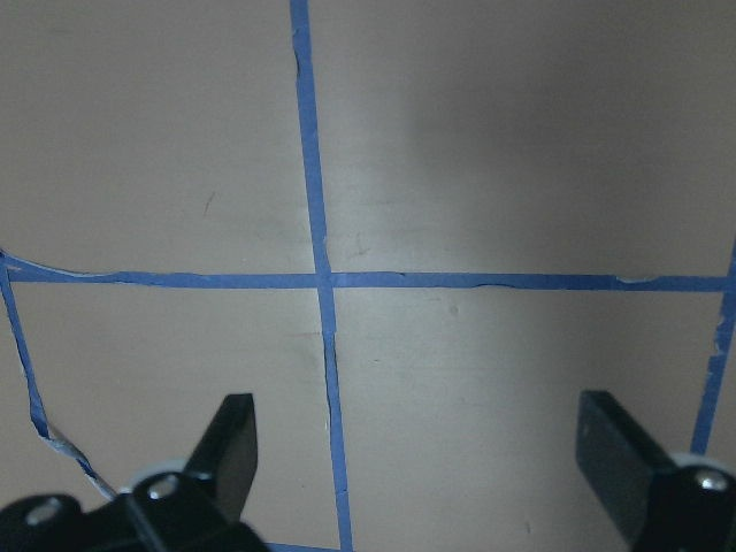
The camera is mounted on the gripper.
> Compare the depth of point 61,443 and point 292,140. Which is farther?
point 61,443
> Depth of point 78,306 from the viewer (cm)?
37.7
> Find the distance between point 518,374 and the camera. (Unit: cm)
34.4
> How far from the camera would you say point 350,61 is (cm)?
29.1
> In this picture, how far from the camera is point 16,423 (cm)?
42.8
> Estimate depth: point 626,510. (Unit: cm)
11.6
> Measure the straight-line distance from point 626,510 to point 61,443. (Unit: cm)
44.5
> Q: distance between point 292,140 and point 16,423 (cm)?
33.1
